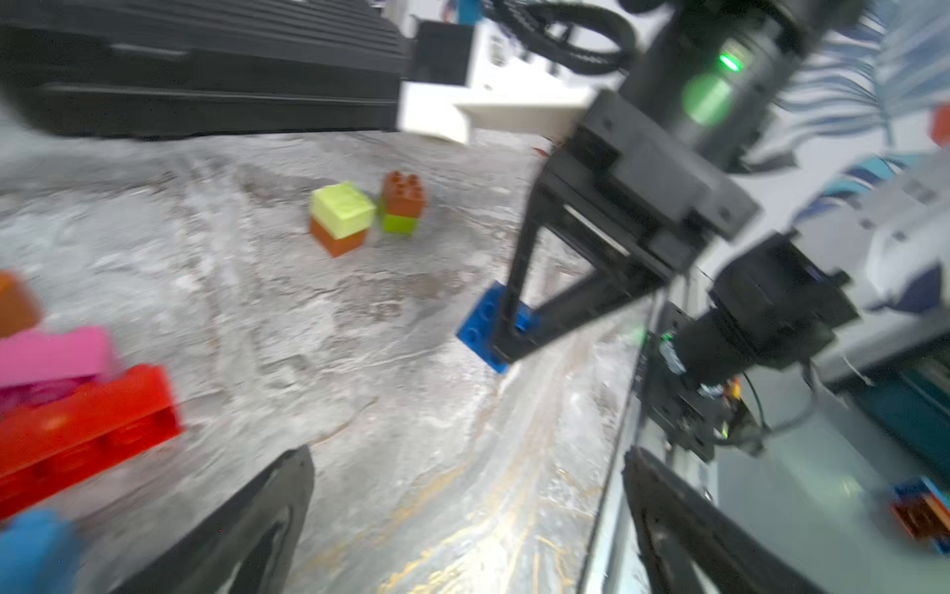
TCP lateral offset to the orange brick located at 338,246: Left: 0.095 m
